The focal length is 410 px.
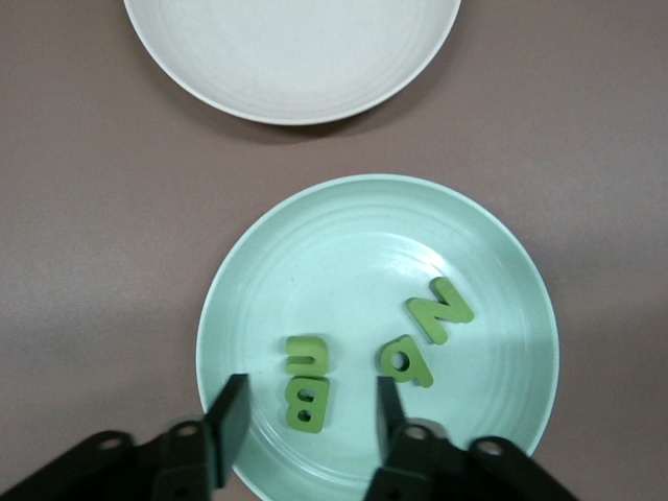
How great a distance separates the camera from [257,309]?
23.5 cm

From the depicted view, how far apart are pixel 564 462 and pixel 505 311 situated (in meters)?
0.103

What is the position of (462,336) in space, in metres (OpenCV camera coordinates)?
(0.075, 0.049, 0.241)

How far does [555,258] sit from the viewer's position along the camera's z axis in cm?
25.1

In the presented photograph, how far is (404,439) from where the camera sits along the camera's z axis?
0.367 ft

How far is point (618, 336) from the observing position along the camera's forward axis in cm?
25.0

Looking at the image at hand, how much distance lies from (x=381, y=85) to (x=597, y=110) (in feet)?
0.466

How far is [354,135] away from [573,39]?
0.513ft

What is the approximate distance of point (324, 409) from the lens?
0.230m

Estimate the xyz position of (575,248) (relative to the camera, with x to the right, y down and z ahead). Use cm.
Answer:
(14.9, -0.4, 25.2)

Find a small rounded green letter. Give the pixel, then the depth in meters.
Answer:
[406,361], 0.237 meters

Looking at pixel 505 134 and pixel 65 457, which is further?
pixel 505 134

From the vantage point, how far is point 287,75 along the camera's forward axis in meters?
0.247

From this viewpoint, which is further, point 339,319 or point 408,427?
point 339,319

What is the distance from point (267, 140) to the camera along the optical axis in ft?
0.819

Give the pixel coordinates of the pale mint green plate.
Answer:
[344, 214]

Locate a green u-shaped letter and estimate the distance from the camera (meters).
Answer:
(306,355), 0.232 meters

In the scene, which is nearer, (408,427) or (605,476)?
(408,427)

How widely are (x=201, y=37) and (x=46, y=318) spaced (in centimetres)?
19.4

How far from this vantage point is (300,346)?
9.07 inches
